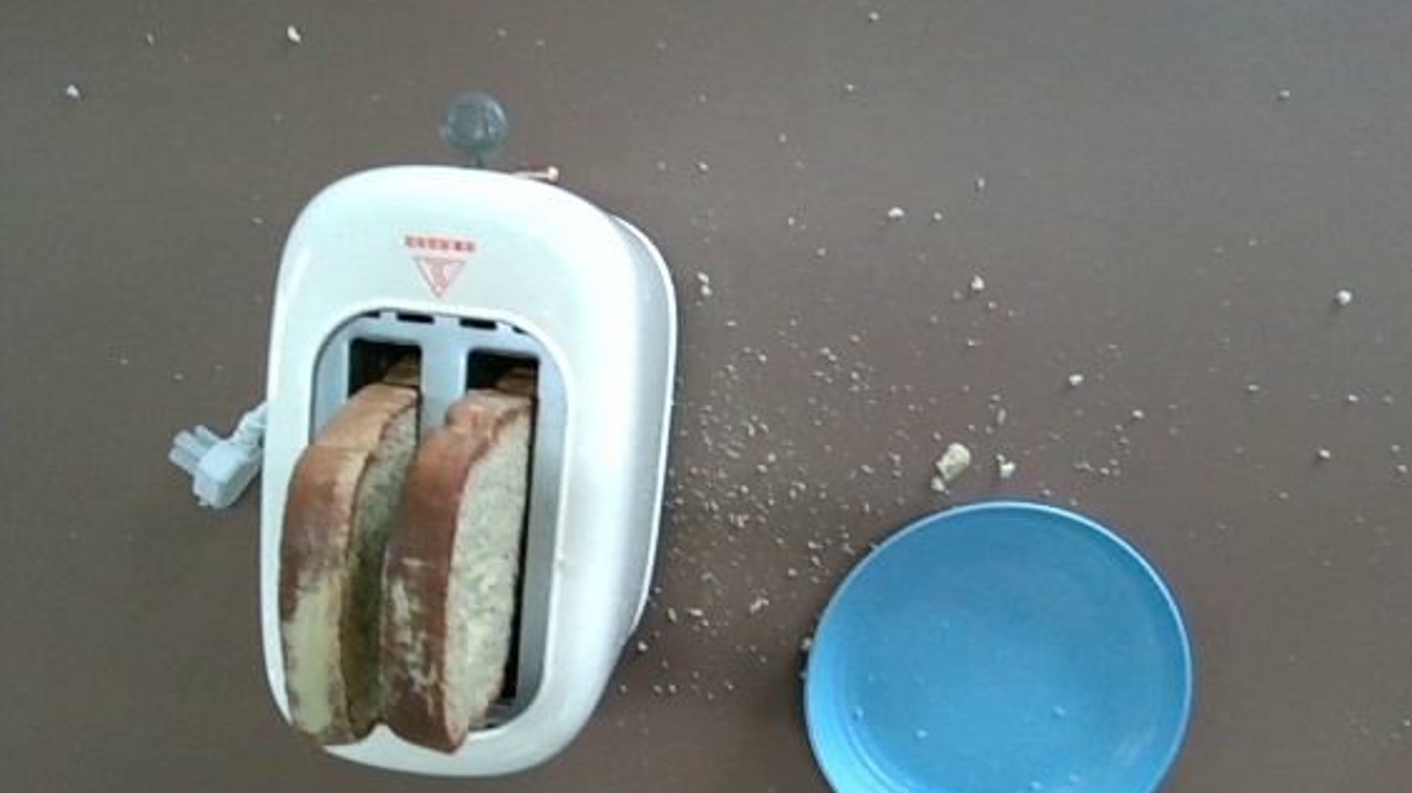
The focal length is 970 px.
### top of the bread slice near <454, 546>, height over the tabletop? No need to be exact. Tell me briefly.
The top of the bread slice near <454, 546> is 236 millimeters above the tabletop.

